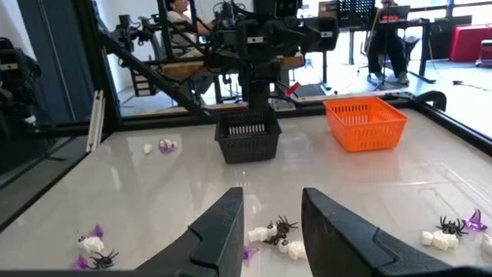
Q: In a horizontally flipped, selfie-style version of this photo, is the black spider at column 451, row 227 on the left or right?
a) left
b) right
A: a
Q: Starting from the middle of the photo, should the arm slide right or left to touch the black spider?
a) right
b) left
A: a
